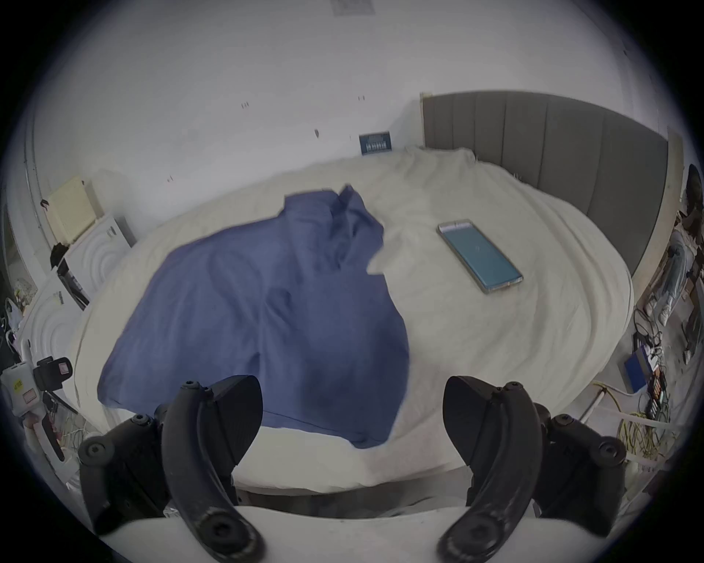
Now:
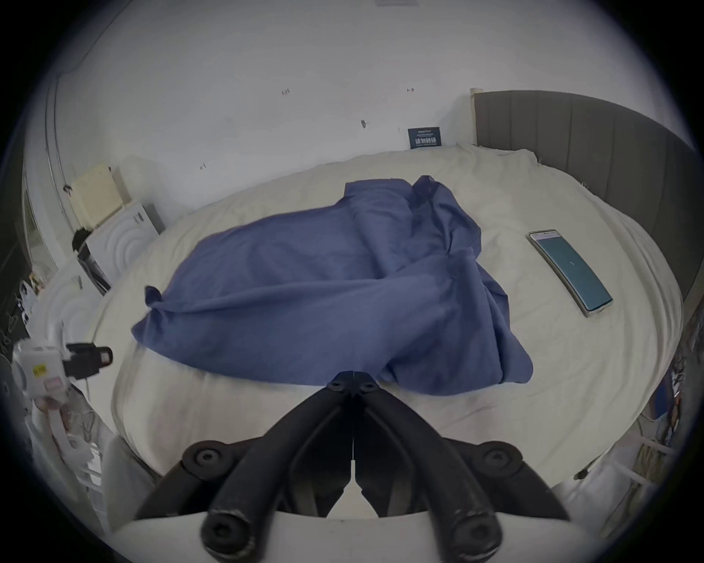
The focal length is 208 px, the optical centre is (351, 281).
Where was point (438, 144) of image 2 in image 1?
[388, 148]
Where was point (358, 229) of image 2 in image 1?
[288, 235]
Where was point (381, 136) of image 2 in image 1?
[333, 144]
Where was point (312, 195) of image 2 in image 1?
[263, 206]
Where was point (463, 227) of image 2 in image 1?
[367, 226]
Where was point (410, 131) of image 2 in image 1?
[361, 137]
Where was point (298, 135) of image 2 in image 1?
[256, 146]
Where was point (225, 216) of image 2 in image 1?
[190, 228]
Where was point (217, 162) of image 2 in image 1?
[183, 174]
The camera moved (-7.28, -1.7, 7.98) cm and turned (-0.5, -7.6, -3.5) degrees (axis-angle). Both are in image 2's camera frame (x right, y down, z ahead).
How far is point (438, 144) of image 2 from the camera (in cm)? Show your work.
Same point in image 1: (388, 148)
Lens distortion: too large to triangulate
Depth by eye ≈ 89.9 cm
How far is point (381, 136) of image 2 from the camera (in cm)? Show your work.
Same point in image 1: (333, 144)
Lens distortion: too large to triangulate
Depth by eye ≈ 89.8 cm
